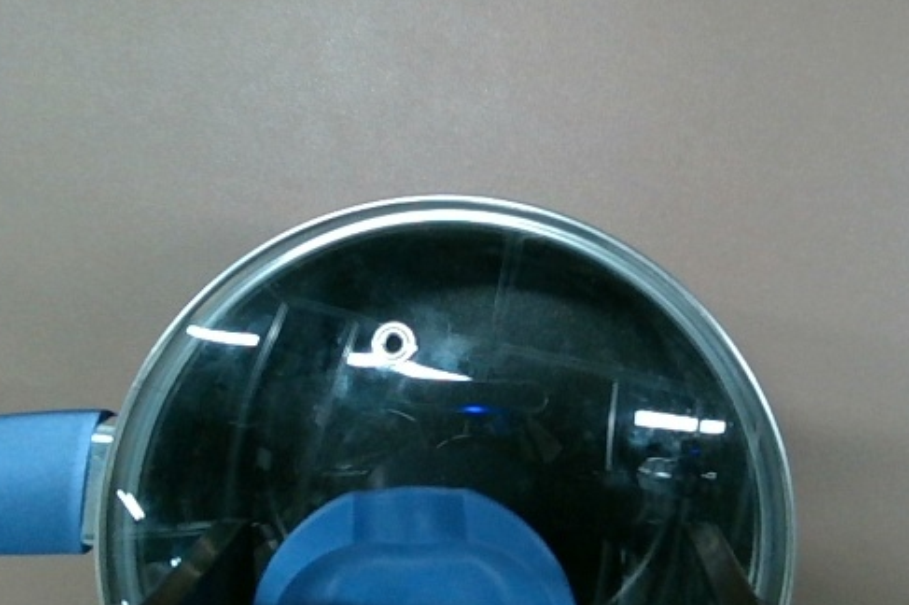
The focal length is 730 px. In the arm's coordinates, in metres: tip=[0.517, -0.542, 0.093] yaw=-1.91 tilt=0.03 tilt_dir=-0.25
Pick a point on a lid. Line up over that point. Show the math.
Lid: at (486, 348)
Where the gripper would land: (470, 537)
Offset right in the image ≈ 0.005 m
Offset up in the image ≈ 0.041 m
Image right, in the arm's axes = (cos(yaw), sin(yaw)) = (cos(-1.91), sin(-1.91)) = (-0.333, -0.943)
Image up, in the arm's axes = (-sin(yaw), cos(yaw)) = (0.943, -0.333)
Move = offset right * image right + offset up * image up = 0.005 * (-0.333, -0.943) + 0.041 * (0.943, -0.333) = (0.037, -0.018) m
Target = tip + move = (0.517, -0.542) + (0.037, -0.018) = (0.554, -0.560) m
Length of the move = sqrt(0.037^2 + (-0.018)^2) = 0.041 m
Lined up before the move (within 0.02 m)? 0.041 >= 0.02, so no
